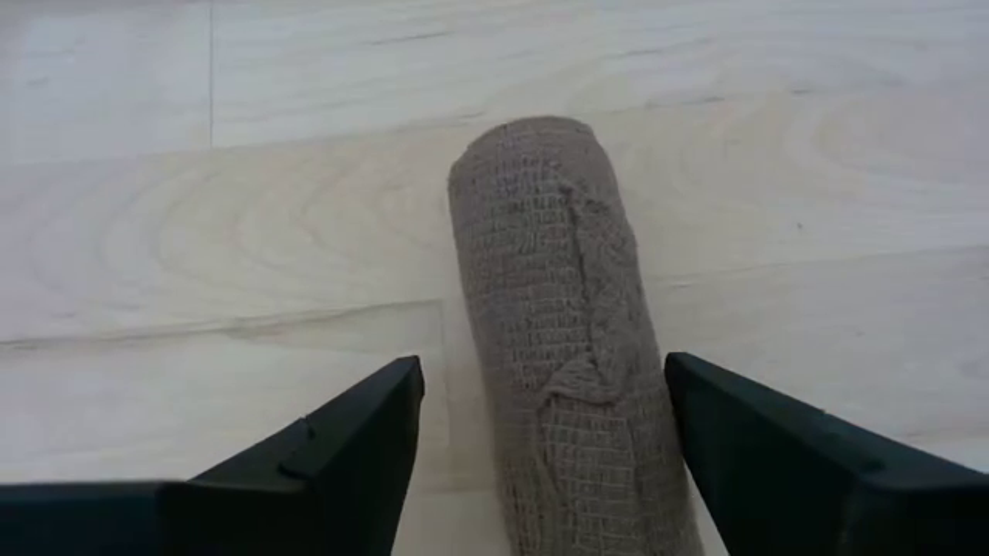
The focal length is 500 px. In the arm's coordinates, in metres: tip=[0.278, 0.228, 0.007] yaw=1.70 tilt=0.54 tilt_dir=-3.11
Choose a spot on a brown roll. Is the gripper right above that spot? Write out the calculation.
Brown roll: at (570, 334)
Going straight down, the gripper lands at: (544, 371)
Gap right in the picture ≈ 0.003 m
Gap up in the picture ≈ 0.007 m
Picture right, in the arm's axes = (cos(yaw), sin(yaw)) = (cos(1.70), sin(1.70)) = (-0.129, 0.992)
Picture up, in the arm's axes = (-sin(yaw), cos(yaw)) = (-0.992, -0.129)
Move = gap right · picture right + gap up · picture up = 0.003 · (-0.129, 0.992) + 0.007 · (-0.992, -0.129) = (-0.007, 0.002) m
Target = tip + move = (0.278, 0.228) + (-0.007, 0.002) = (0.271, 0.230) m
Length of the move = √((-0.007)² + 0.002²) = 0.007 m
Lined up (within 0.02 m)? 0.007 < 0.02, so yes
